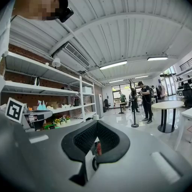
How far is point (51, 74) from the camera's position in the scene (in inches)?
42.21

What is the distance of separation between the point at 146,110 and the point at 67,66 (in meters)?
3.56

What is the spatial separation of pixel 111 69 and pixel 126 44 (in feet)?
5.87

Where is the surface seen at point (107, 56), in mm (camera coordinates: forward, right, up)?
(2004, 446, 1616)

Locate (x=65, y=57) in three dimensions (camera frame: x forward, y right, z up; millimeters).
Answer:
(1403, -961, 1165)

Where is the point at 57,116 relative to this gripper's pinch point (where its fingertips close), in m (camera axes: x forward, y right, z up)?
(1.160, -1.003, -0.495)

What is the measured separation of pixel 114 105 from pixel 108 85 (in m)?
2.09

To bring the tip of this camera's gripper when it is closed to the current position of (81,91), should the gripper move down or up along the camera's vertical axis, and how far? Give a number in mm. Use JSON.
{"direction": "up", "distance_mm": 192}

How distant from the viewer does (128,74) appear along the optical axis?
11.800ft

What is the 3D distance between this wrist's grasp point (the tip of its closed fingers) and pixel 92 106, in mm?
3454

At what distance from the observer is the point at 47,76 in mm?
1123

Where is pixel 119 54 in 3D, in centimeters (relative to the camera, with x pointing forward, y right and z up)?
(185.2, 95.7, 168.2)

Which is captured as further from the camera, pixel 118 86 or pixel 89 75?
pixel 118 86

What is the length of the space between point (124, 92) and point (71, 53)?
497.8cm

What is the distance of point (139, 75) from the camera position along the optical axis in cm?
356.8

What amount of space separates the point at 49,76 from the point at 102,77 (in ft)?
11.81

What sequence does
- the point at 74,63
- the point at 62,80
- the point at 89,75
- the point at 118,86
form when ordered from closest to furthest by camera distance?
the point at 62,80 < the point at 74,63 < the point at 89,75 < the point at 118,86

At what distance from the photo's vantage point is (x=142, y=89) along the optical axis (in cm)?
174.3

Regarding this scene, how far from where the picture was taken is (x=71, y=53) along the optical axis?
1.33 metres

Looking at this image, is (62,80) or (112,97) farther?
(112,97)

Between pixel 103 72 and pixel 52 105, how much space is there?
10.717 feet

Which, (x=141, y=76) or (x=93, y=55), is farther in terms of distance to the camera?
(x=141, y=76)

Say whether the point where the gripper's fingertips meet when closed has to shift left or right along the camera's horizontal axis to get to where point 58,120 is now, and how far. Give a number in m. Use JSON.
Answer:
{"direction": "left", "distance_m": 0.876}

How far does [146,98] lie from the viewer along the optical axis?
5.409ft

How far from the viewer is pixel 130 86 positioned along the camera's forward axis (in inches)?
70.02

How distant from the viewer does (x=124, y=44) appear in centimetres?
133.5

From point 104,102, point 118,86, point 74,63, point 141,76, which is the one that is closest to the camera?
point 74,63
